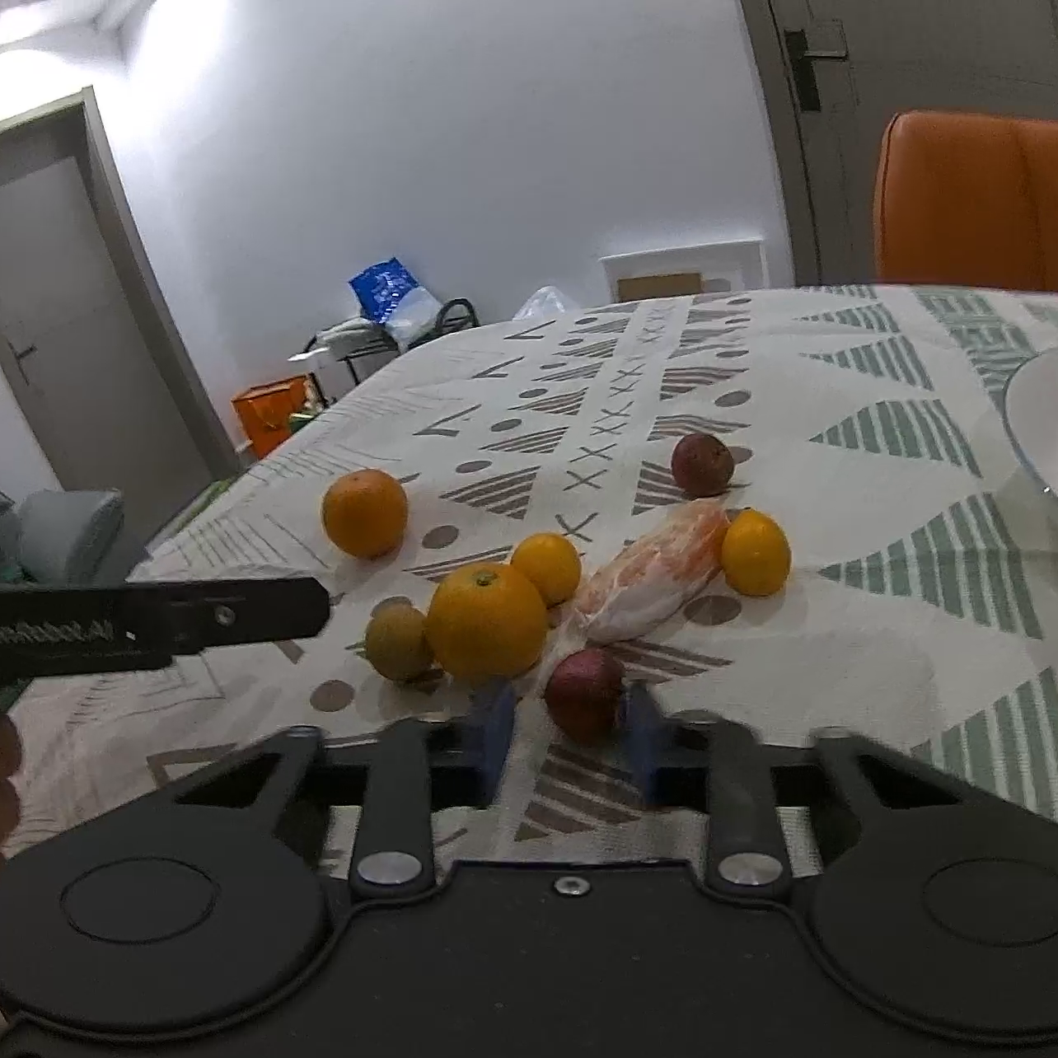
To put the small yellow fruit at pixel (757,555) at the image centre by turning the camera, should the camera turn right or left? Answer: right
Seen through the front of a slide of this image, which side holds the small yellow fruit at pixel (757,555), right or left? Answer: right
